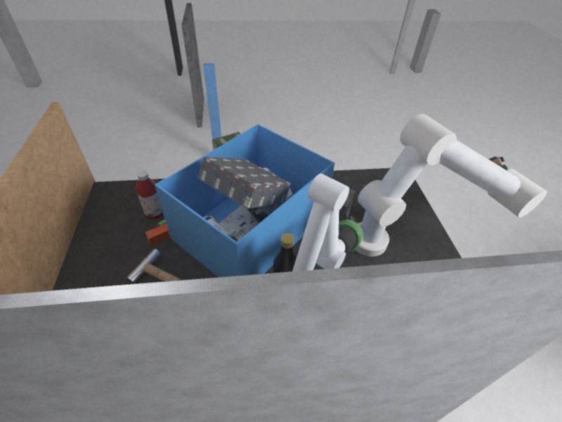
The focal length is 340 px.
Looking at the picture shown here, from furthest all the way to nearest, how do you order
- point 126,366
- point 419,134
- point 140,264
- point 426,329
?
1. point 140,264
2. point 419,134
3. point 426,329
4. point 126,366

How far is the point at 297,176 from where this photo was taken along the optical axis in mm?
1128

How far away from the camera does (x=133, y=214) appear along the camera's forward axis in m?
1.118

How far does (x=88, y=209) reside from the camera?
112.6 cm

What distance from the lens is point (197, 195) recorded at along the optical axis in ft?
3.438

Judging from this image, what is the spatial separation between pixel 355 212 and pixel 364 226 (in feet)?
0.545

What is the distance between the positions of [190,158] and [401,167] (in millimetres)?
2026

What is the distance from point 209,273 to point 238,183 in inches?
11.39

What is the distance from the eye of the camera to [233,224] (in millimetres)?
1079

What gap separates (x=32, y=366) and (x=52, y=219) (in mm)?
510

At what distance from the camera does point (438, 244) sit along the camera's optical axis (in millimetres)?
1083

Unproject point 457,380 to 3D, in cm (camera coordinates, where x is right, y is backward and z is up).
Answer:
(46.2, -90.0, -44.2)

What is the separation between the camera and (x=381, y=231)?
0.993 m

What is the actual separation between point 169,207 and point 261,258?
281 millimetres

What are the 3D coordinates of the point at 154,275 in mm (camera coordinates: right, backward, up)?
(-348, -944, -176)

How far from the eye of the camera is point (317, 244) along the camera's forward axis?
2.199ft

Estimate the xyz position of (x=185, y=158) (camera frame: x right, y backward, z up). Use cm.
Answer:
(-72.3, -261.2, 39.7)

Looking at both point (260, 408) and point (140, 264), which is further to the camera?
point (140, 264)

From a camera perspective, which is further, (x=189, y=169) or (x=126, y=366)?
(x=189, y=169)

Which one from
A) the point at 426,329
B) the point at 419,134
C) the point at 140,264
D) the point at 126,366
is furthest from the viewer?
the point at 140,264

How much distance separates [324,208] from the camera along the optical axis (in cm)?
62.4

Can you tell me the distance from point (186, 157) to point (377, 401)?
2.155 m

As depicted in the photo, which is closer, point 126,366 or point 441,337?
point 126,366
